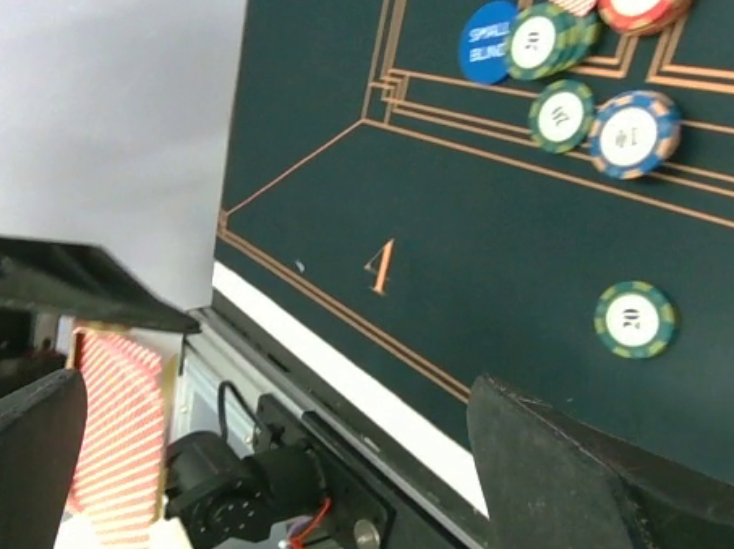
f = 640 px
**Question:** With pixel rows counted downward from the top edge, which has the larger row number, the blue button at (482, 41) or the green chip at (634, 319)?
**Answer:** The green chip.

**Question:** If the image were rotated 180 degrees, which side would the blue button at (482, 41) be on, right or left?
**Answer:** Left.

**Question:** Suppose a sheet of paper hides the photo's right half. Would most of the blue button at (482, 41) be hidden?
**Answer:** Yes.

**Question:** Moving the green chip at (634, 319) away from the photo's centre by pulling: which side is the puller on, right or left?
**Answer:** Right.

